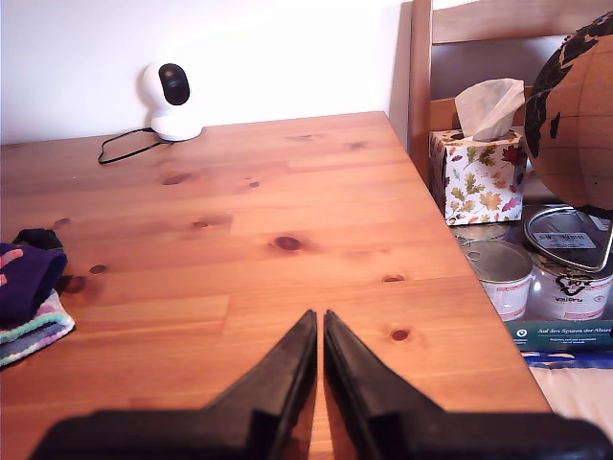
Distance from camera to the surface at (x=290, y=384): does it exceed 0.11 meters?
no
Report the point-to-point distance between the surface at (x=547, y=204) and the surface at (x=334, y=67). (in meters) Roughly is fine.
0.44 meters
Range to the surface at (x=212, y=229)? (in meters) Roughly is fine.
0.45 meters
Need depth of the surface at (x=599, y=114) from the camera. (in meters) Roughly is fine.
0.47 meters
How far is the surface at (x=46, y=379) from me, looking through this camera? (in meters) Roughly is fine.
0.30 meters
Depth of the surface at (x=97, y=127) from the viewer? (in meters) Roughly is fine.
0.76 meters
Tell me the distance from the viewpoint to the surface at (x=334, y=67). (in meters) Roughly is fine.
0.72 meters
What depth does the camera see the surface at (x=547, y=204) at? (in meters) Roughly is fine.
0.77 meters
